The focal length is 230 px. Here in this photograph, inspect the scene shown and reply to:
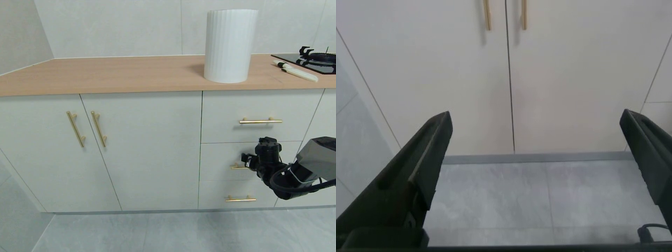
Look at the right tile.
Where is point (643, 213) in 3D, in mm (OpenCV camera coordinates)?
(496, 312, 759)

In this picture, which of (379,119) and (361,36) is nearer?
(361,36)

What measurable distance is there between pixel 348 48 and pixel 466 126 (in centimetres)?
36.0

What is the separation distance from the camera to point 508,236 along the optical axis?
2.470ft

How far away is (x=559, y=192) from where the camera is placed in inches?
33.30

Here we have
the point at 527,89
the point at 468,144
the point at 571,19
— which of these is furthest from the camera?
the point at 468,144

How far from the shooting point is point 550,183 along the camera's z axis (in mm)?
876

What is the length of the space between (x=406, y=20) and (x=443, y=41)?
8.6 centimetres

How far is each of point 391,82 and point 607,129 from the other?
681 millimetres

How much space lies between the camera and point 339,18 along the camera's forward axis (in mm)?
526

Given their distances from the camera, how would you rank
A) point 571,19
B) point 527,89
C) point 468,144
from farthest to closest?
point 468,144 → point 527,89 → point 571,19

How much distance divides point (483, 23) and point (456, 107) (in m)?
0.260

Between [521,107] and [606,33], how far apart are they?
300 mm

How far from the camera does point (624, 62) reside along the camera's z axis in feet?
1.919

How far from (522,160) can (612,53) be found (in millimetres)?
529

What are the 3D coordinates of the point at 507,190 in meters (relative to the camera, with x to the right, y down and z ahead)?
(0.017, 0.247, 0.870)

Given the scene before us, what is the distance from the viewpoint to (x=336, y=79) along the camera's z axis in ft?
1.891

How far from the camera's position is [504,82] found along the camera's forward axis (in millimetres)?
632

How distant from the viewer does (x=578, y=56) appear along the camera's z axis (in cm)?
57.5

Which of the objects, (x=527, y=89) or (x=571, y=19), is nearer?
(x=571, y=19)

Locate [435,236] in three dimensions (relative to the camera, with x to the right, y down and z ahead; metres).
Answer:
(-0.226, 0.367, 0.762)

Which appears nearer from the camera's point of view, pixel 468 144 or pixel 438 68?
pixel 438 68

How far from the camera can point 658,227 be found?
719 mm
